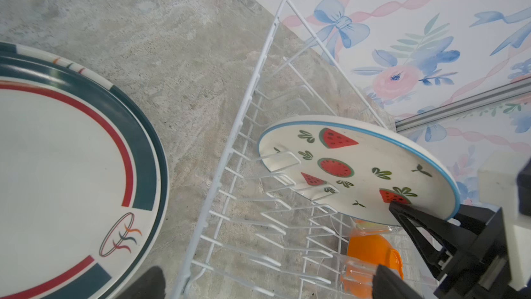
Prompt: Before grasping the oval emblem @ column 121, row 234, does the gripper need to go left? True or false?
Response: True.

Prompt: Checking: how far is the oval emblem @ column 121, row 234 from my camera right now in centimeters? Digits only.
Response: 17.9

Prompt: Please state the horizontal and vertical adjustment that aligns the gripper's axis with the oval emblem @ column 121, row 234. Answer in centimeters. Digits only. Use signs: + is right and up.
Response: -12.2, -4.9

